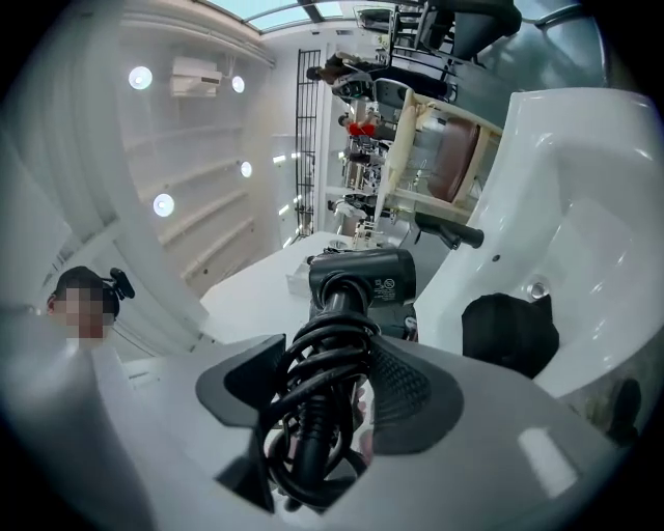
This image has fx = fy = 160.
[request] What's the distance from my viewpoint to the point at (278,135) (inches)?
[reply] 184.6in
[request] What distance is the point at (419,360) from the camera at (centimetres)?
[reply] 6.4cm
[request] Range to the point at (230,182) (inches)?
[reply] 187.5in
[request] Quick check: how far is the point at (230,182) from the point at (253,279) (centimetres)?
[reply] 400.0cm
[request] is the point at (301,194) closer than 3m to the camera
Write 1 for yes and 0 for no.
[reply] 0
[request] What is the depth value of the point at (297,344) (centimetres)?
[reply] 10.0cm
